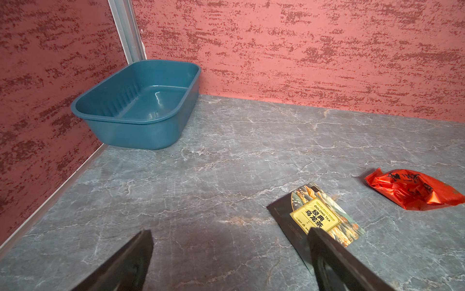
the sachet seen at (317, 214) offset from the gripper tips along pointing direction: 3 inches
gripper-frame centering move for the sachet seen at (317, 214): Right 4 inches, down 3 inches
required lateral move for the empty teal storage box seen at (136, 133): Left
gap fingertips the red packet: 10 inches
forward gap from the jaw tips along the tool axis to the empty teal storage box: 6 inches
